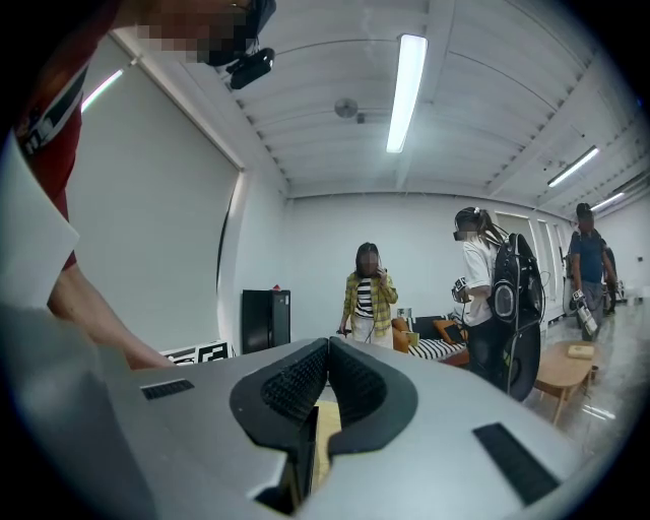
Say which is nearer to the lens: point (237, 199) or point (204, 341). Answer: Point (204, 341).
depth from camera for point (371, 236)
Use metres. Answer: Approx. 2.54 m.
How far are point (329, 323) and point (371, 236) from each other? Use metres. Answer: Approx. 1.61 m.
